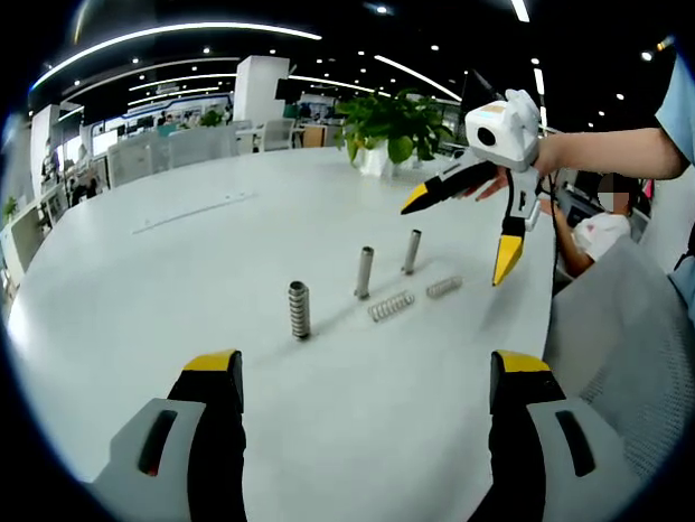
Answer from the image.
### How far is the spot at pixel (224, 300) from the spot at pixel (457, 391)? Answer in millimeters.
239 millimeters

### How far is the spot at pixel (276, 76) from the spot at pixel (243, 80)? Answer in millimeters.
811 millimeters

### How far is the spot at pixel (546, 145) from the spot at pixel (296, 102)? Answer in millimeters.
4066 millimeters

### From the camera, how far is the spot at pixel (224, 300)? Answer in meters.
0.226 meters

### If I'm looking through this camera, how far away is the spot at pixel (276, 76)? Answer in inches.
163.2 inches

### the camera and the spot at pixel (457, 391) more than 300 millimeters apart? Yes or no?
no

